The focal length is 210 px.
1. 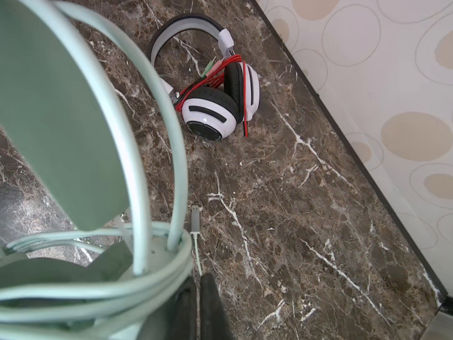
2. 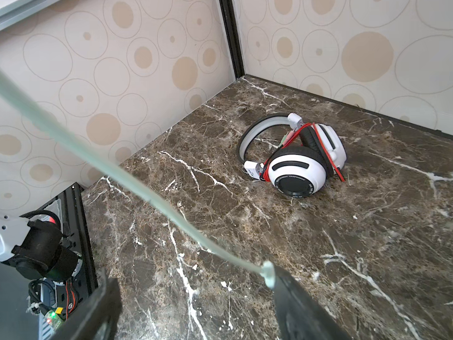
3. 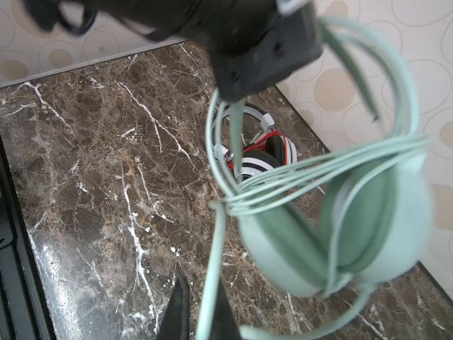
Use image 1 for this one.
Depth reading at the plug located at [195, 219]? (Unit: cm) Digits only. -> 38.7
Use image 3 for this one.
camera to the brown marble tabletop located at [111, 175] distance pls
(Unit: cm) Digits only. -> 42.2
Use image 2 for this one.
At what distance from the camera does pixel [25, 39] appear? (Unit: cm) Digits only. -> 43.7
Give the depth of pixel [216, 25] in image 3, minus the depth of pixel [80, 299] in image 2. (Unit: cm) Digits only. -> -27.8
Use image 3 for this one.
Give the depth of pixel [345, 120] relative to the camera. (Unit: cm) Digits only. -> 60.2
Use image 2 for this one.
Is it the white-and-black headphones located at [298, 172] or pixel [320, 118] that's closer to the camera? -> white-and-black headphones located at [298, 172]
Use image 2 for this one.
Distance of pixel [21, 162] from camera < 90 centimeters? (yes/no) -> Yes.
